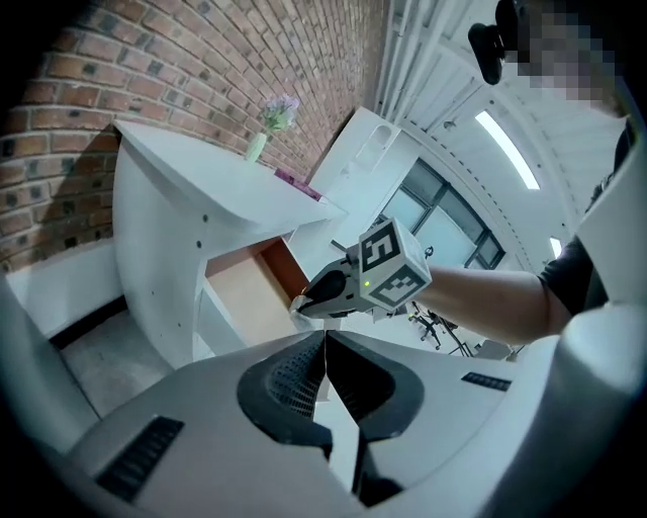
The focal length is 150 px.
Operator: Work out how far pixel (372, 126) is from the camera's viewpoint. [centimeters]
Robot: 143.3 centimeters
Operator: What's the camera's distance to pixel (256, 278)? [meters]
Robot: 0.431 meters
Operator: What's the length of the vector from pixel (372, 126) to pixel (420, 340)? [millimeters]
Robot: 2916 millimeters
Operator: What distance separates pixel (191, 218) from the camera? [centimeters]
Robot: 13.4 centimeters
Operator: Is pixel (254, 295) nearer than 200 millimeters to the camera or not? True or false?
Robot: false
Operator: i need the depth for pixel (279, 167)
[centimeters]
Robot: 113.9 centimeters
